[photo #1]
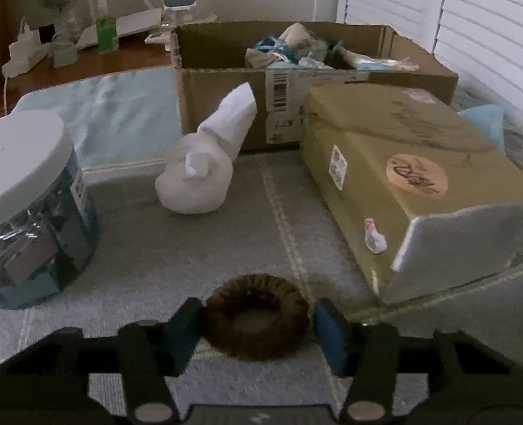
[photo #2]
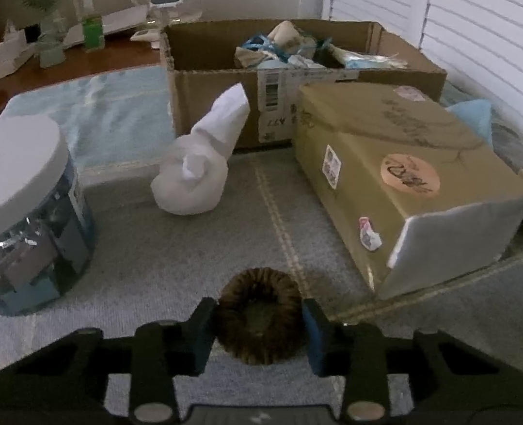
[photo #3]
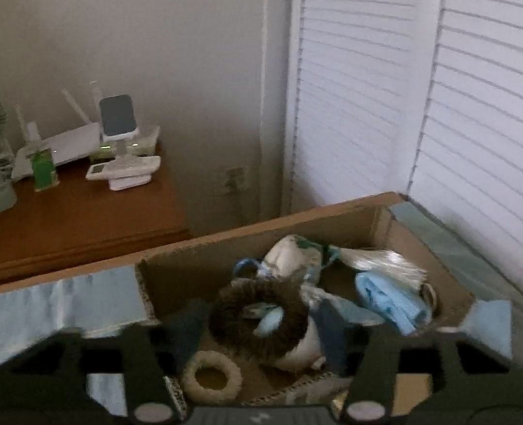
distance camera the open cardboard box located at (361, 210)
Approximately 0.326 metres
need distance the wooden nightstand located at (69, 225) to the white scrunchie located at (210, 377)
Approximately 0.384 metres
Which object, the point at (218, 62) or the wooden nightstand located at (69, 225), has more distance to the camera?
The point at (218, 62)
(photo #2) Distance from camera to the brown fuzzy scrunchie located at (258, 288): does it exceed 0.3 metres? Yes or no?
No
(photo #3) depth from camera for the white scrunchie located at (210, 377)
Approximately 0.241 metres
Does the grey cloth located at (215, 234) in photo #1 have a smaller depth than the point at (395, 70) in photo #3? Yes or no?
Yes
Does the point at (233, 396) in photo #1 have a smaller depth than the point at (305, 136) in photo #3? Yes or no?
Yes
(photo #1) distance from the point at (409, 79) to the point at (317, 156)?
Approximately 0.102 metres
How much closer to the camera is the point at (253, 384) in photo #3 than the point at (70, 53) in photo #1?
0.375 metres
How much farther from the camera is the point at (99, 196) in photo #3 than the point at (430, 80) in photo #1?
0.330 metres
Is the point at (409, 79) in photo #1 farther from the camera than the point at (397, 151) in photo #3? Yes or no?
No
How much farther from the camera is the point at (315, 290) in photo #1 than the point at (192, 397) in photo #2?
0.038 metres
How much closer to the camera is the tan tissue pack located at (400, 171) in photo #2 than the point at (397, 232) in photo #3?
0.159 metres
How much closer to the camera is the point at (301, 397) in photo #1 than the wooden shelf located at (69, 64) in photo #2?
0.460 metres
